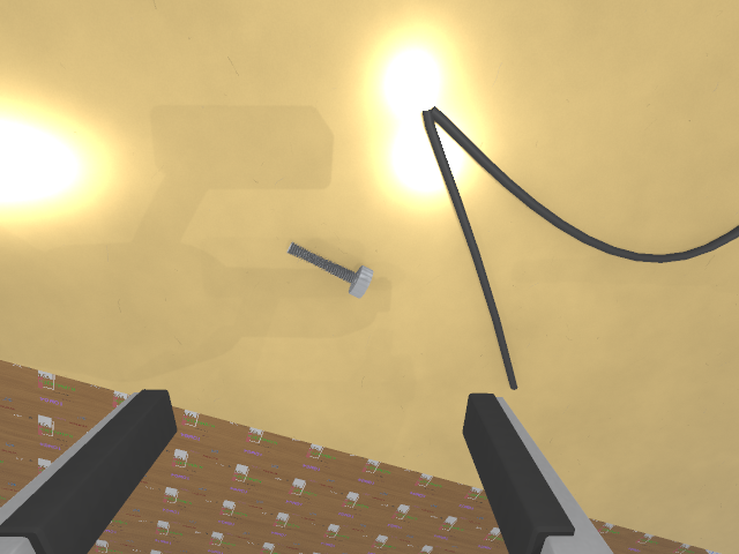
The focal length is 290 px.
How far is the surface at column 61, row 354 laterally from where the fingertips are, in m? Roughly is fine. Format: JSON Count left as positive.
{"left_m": 0.20}
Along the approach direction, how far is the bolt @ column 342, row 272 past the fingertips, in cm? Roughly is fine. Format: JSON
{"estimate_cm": 10}
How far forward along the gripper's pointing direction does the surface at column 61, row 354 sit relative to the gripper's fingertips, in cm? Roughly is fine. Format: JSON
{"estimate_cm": 12}
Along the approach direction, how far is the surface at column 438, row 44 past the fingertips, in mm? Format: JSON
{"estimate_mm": 108}
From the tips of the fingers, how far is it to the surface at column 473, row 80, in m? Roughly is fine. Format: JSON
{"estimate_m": 0.17}
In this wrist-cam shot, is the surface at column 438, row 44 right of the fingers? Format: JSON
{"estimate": true}
